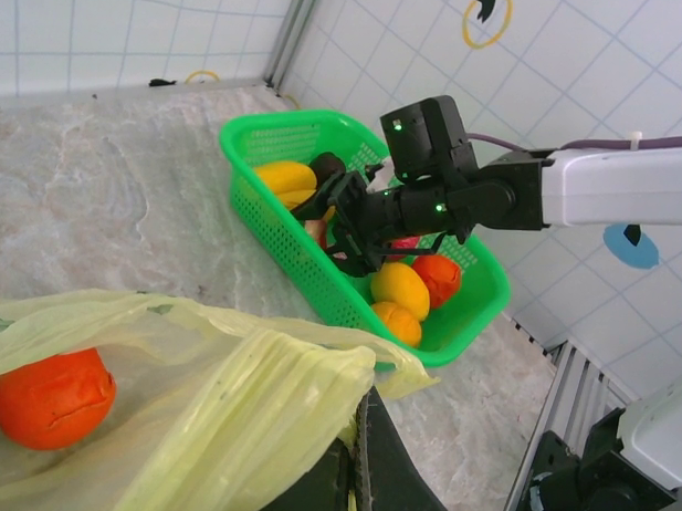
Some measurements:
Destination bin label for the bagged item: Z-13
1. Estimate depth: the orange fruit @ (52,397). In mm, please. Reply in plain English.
The orange fruit @ (52,397) sits about 283 mm away.
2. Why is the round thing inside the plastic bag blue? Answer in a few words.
It isn't blue; it's orange-red.
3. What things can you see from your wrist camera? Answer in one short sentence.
I can see a basket of fruit, a plastic bag with a round item in it, a robot arm with a black gripper, and a tiled wall.
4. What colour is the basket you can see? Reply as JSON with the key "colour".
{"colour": "green"}
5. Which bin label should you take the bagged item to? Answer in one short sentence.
The bagged item should go to bin Z-13.
